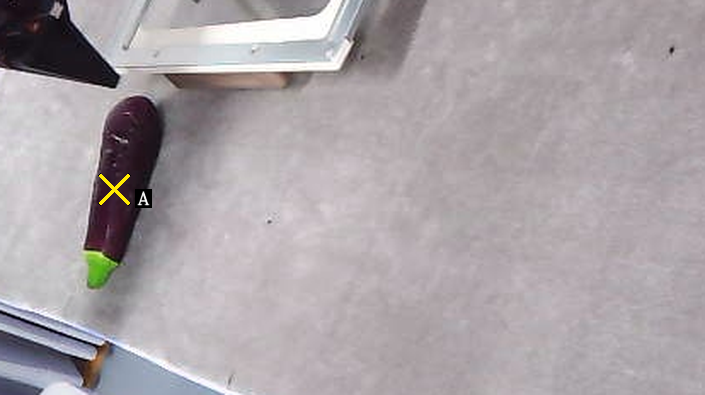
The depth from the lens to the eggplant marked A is 64.0 centimetres.
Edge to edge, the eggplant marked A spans 4.3 centimetres.
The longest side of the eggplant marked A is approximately 16.2 centimetres.
